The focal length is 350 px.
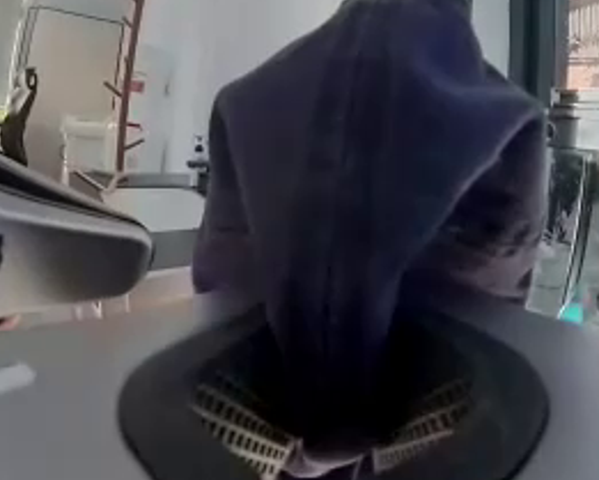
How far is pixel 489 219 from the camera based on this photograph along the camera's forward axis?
0.302 feet

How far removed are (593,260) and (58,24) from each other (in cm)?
417.7

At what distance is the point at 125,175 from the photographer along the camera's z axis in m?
1.159

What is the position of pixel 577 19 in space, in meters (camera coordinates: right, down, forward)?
(0.577, -0.405, 0.473)

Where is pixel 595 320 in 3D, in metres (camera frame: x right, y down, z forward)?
(0.709, 0.261, 0.731)

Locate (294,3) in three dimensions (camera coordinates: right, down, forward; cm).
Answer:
(-2.6, -59.5, 74.7)

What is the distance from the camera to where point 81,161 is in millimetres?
2289

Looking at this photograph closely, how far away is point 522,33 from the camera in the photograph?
0.530m

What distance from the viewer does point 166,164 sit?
1.671 meters

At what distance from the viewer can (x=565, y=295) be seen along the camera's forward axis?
76.5 centimetres

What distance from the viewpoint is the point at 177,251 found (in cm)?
67.9

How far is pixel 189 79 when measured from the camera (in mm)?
1338

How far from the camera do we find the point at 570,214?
0.709 meters
